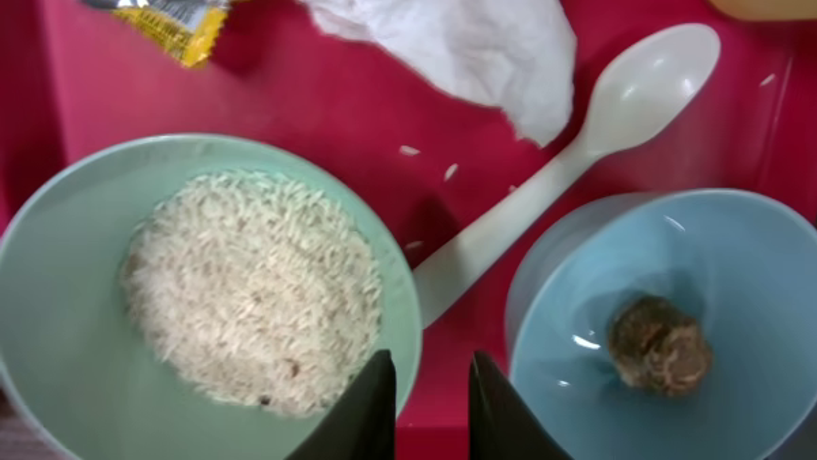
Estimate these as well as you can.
Tap the crumpled tissue near (449,25) on its side nearest the yellow wrapper near (178,10). Does it scoot left or right as the camera sees it?
(a) left
(b) right
Answer: (b)
If the yellow wrapper near (178,10) were shoved to the right across the picture, would it head toward the edge or the middle?
(a) the edge
(b) the middle
Answer: (b)
Sorting the white spoon near (585,161) and the crumpled tissue near (449,25) by pixel row counted from the top, largest first, which ends up first in the list: the white spoon near (585,161) or the crumpled tissue near (449,25)?
(a) the crumpled tissue
(b) the white spoon
Answer: (b)
If this photo were mirrored top-to-bottom, would the white spoon near (585,161) appear on the left or right of the crumpled tissue near (449,25)?
(a) right
(b) left
Answer: (a)
If a pan meant to centre the white spoon near (585,161) went the right way but far too far, which edge of the view would the white spoon near (585,161) drift toward, left or right?
(a) left
(b) right
Answer: (a)
